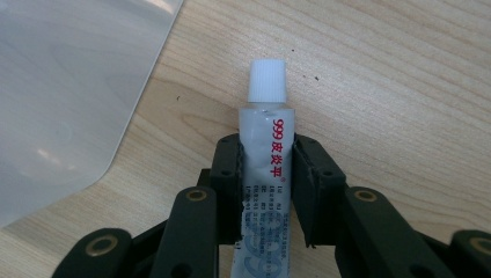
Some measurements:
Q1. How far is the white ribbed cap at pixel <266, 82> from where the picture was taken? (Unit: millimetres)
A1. 83 mm

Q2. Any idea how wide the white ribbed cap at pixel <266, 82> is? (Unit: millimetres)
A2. 12 mm

